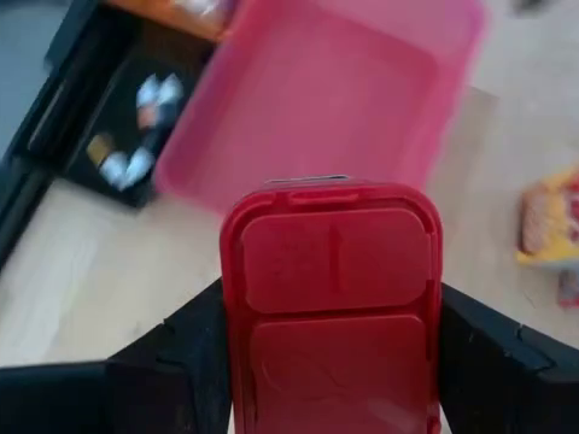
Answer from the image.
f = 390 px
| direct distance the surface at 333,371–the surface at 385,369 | 1.1 cm. |
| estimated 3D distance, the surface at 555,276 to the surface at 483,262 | 6.8 cm. |
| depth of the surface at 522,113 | 37.4 cm. |
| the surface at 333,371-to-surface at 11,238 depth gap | 24.4 cm. |
